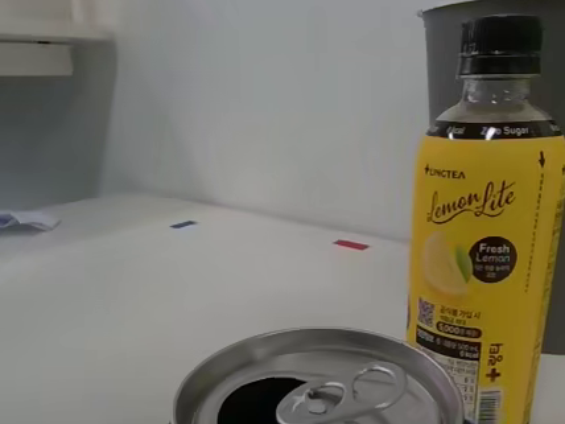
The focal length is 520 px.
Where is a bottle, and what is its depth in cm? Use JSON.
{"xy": [489, 192], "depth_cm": 19.7}
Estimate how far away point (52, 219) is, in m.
0.734
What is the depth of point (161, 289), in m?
0.495
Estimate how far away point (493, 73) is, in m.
0.197
